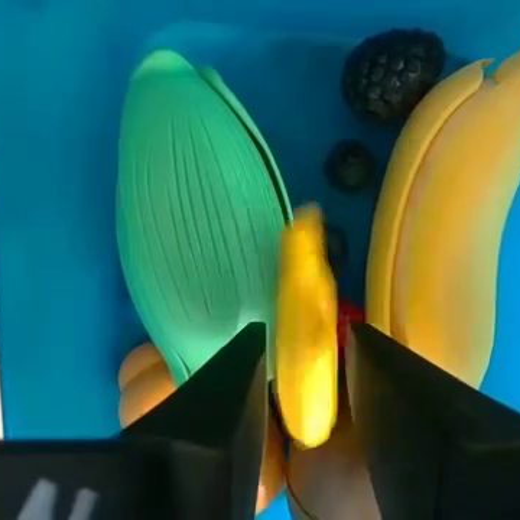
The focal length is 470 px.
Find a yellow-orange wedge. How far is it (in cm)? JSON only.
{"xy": [305, 309], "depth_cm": 10.3}
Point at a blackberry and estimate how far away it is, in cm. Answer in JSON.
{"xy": [392, 72], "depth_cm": 12.2}
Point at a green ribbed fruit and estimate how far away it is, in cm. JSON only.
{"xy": [188, 217], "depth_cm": 11.4}
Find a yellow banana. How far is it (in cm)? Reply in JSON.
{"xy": [447, 217], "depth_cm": 11.9}
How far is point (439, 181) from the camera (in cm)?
11.8
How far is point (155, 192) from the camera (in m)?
0.113
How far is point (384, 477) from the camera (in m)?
0.081
